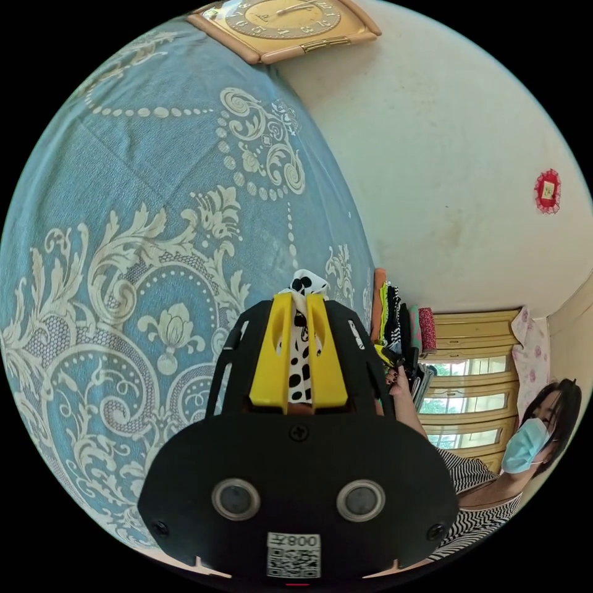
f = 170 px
1. Checking: how far is the point at <187, 394> from my camera right now? (Unit: cm) Reply in plain English.
The camera is 13.8 cm from the point at <187, 394>.
2. Would you say the point at <453, 320> lies more than 63 cm from where the camera is? Yes or no?
yes
3. Which has more distance from the camera: the point at <422, 168> or the point at <190, 345>? Reply in plain English.
The farther one is the point at <422, 168>.
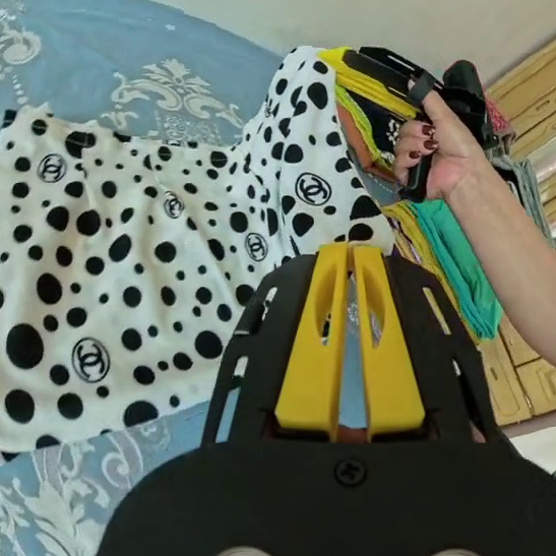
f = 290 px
4. Checking: how far is the point at <498, 365> from my camera right now? (Unit: cm) Reply in plain English.
The camera is 154.9 cm from the point at <498, 365>.
5. Would you say the point at <181, 442> lies more than 50 cm from where the camera is? Yes or no?
no
6. Which has more distance from the camera: the point at <523, 439> or the point at <202, 275>? Reply in plain English.
The farther one is the point at <523, 439>.
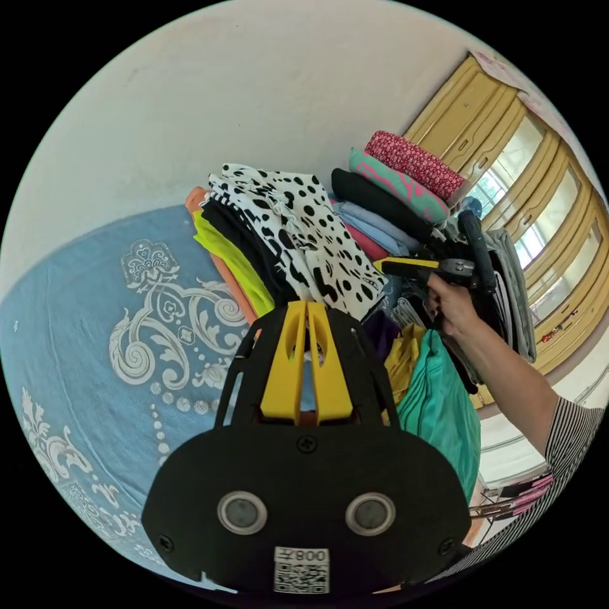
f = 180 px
7. Checking: how far is the point at <331, 458> from my camera right now? (Unit: cm) Reply in plain English.
The camera is 4.3 cm from the point at <331, 458>.
8. Would you say the point at <288, 458> lies more than 7.3 cm from where the camera is? Yes or no?
no
